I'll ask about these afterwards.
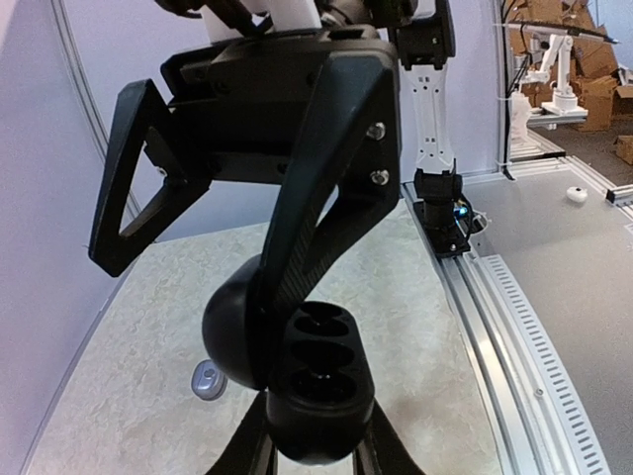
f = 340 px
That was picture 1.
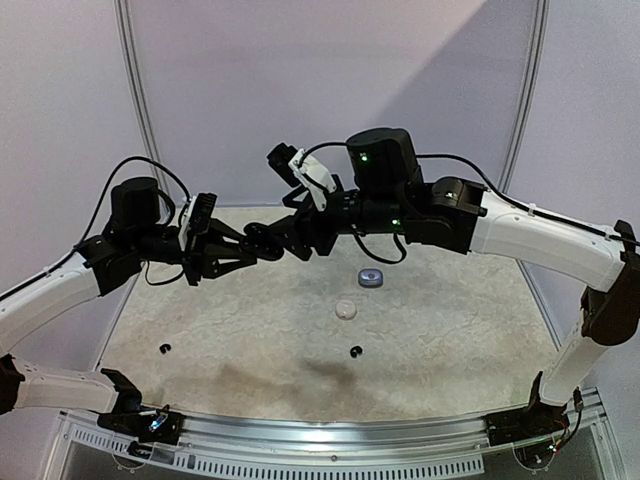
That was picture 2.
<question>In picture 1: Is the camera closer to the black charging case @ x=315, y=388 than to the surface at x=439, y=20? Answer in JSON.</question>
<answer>{"answer": true}</answer>
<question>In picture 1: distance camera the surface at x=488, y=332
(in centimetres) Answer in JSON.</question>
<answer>{"answer_cm": 43.1}</answer>
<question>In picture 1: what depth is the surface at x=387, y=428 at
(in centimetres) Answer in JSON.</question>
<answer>{"answer_cm": 7.2}</answer>
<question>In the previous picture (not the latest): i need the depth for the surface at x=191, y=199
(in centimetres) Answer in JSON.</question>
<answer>{"answer_cm": 15.7}</answer>
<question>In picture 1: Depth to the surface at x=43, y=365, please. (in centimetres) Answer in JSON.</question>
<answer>{"answer_cm": 47.2}</answer>
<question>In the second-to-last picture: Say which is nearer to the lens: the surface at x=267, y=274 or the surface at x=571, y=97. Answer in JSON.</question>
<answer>{"answer": "surface at x=267, y=274"}</answer>
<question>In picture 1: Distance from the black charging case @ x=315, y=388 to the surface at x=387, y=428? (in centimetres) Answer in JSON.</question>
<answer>{"answer_cm": 2.3}</answer>
